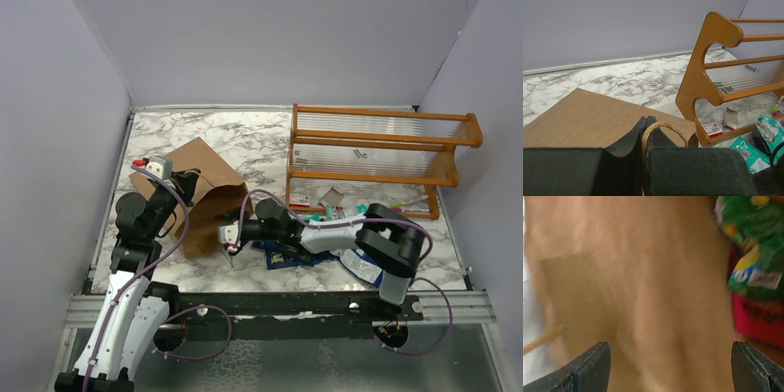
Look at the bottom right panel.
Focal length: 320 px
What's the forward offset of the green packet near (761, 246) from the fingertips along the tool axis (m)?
0.165m
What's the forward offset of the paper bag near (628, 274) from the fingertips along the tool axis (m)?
0.078m
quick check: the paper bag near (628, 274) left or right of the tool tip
Left
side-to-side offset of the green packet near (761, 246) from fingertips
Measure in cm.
8.4cm right
